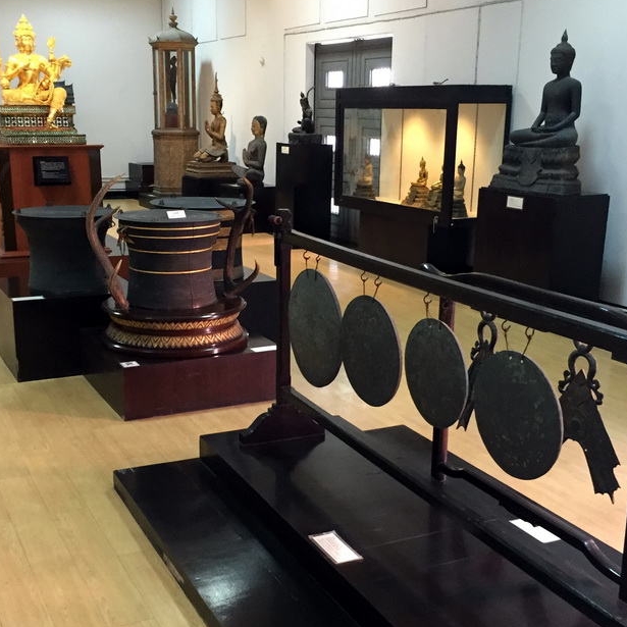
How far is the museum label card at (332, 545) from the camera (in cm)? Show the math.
Edges: (308, 536), (362, 558)
Actual size ≈ 16.9 cm
Apparent size = √((362 - 308)² + (558 - 536)²) = 58 px
Focal length ≈ 880 px
Depth = focal length × actual size / apparent size = 880 × 16.9 / 58 = 256.4 cm
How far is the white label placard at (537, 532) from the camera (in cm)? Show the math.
Edges: (508, 521), (560, 539)
Actual size ≈ 16.6 cm
Apparent size = √((560 - 508)² + (539 - 521)²) = 55 px
Depth = focal length × actual size / apparent size = 880 × 16.6 / 55 = 265.6 cm
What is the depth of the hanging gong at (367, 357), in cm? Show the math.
Edges: (359, 295), (381, 406)
Actual size ≈ 33.2 cm
Apparent size = √((381 - 359)² + (406 - 295)²) = 113 px
Depth = focal length × actual size / apparent size = 880 × 33.2 / 113 = 258.5 cm
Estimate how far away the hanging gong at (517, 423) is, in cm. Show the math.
Edges: (501, 350), (534, 479)
Actual size ≈ 30.4 cm
Apparent size = √((534 - 501)² + (479 - 350)²) = 133 px
Depth = focal length × actual size / apparent size = 880 × 30.4 / 133 = 201.1 cm
